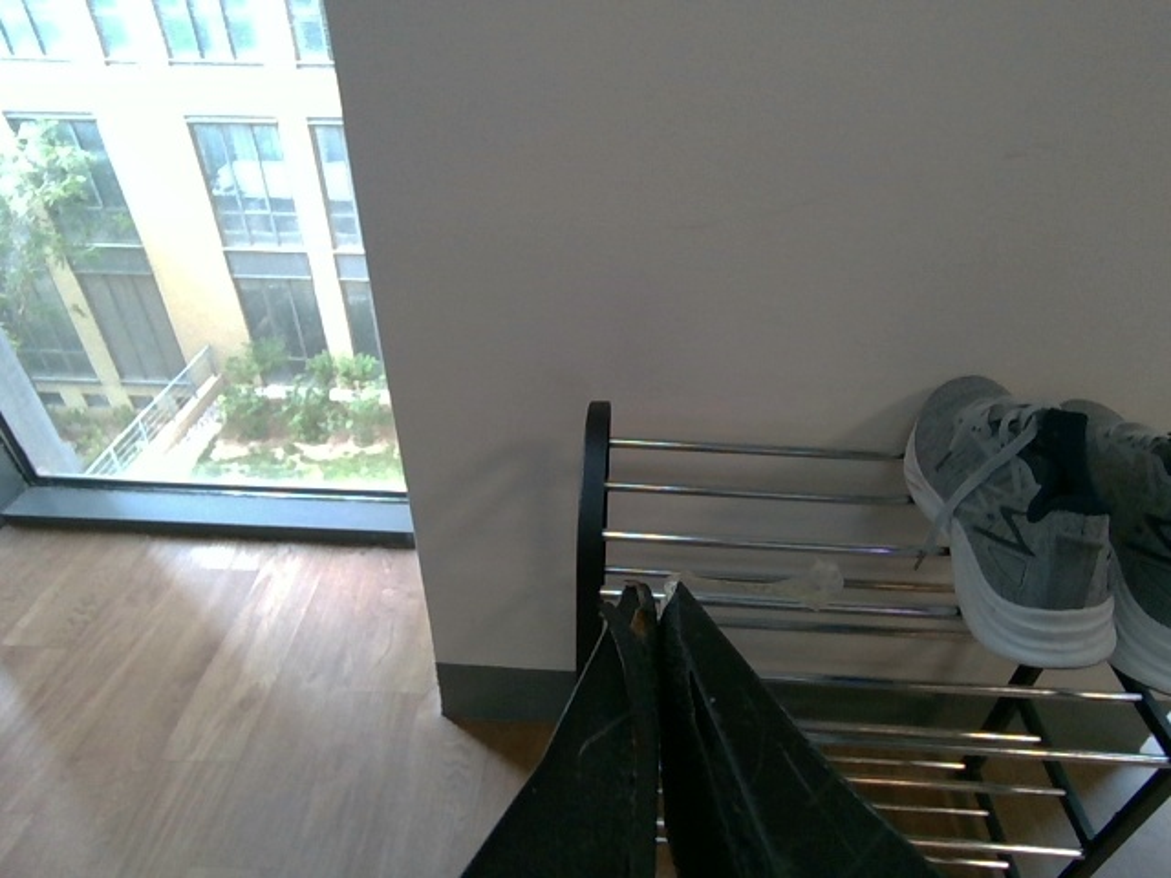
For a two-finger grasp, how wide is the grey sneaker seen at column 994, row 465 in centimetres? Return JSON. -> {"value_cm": 9.0}
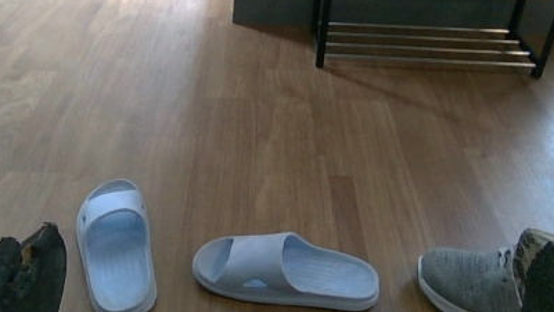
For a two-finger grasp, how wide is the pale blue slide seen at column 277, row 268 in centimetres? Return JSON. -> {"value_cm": 8.7}
